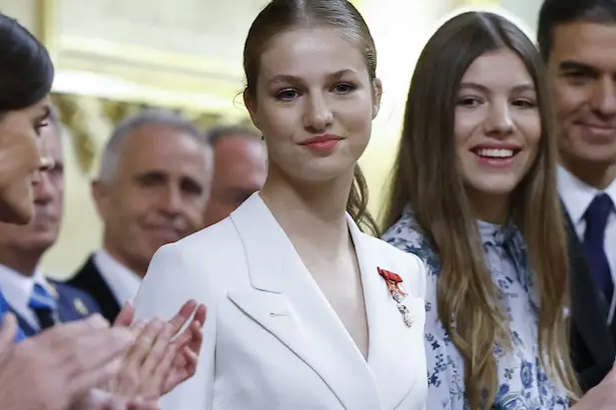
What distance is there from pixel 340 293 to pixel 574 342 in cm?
179

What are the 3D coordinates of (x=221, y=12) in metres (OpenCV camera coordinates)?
(-0.32, -0.72, 14.80)

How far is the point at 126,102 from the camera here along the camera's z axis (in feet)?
44.6

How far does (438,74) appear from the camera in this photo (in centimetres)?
781

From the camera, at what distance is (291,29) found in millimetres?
6650

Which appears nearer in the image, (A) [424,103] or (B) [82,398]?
(B) [82,398]

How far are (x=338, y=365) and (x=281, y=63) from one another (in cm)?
58

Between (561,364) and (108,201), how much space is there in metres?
4.59

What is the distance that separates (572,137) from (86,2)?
185 inches

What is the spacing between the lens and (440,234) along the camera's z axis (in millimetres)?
7646

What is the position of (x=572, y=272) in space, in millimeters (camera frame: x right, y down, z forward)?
(560, 144, 8407)

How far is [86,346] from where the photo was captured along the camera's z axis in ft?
14.7

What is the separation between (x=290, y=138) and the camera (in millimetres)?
6515

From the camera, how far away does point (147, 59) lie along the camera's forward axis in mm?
14020

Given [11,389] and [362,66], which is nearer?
[11,389]

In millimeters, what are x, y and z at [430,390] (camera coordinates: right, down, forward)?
(227, 344, 7342)

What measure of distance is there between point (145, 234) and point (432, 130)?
4.19 metres

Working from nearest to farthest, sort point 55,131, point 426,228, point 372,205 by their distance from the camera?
point 426,228 → point 55,131 → point 372,205

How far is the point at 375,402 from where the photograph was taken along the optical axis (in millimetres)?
6294

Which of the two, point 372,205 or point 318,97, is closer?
point 318,97

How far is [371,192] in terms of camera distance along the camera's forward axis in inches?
643

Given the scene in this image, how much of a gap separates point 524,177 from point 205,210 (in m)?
4.86

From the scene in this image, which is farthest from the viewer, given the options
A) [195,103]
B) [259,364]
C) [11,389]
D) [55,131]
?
[195,103]
